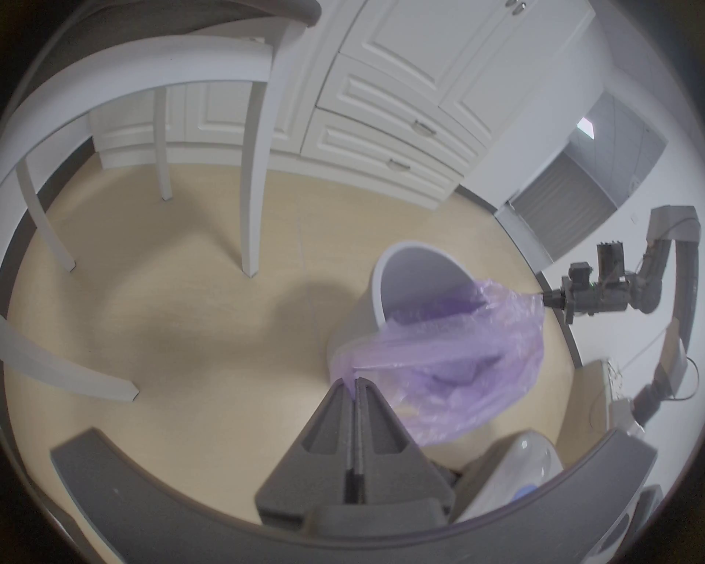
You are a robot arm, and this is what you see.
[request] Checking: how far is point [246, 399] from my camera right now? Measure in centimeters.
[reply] Somewhere near 26.3 cm.
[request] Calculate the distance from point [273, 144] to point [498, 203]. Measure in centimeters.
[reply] Somewhere around 246.5 cm.
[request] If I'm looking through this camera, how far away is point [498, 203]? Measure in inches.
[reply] Point [498, 203] sits about 72.6 in away.
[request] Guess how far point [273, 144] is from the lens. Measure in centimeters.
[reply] Around 52.8 cm.
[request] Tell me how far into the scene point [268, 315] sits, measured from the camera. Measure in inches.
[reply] It's roughly 14.1 in from the lens.
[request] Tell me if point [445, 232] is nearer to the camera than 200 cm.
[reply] Yes
